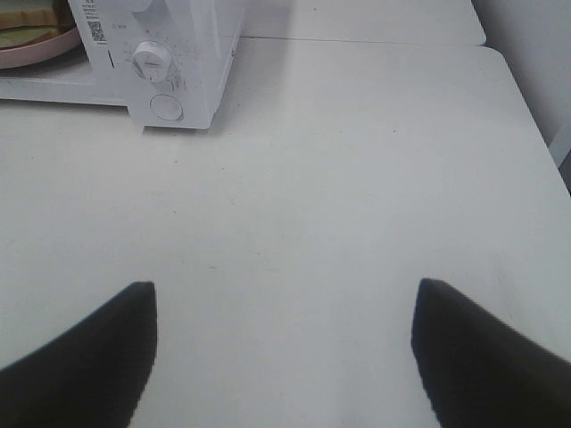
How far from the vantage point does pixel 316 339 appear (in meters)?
0.37

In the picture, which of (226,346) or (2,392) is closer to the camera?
(2,392)

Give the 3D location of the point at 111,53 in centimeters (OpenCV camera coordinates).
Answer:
(-17.9, -14.7, 46.2)

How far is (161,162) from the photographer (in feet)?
1.68

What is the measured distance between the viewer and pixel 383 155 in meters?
0.52

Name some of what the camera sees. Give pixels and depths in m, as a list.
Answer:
- sandwich [28, 13]: 0.543 m
- plate [37, 49]: 0.523 m

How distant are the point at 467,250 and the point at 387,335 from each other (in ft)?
0.41

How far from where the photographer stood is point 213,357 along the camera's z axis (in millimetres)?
360

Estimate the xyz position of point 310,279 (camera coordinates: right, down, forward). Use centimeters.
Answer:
(2.3, 7.6, 40.7)

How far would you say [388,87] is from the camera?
61.4 centimetres

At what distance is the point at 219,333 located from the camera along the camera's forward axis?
0.37 meters

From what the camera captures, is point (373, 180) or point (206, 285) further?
point (373, 180)

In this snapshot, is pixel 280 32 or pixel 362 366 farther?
pixel 280 32

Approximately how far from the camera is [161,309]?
0.39 metres

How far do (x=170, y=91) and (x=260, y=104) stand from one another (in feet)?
0.44

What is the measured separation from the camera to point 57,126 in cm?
55.4

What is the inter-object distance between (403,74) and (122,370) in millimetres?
615

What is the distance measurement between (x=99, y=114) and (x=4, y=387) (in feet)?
1.82
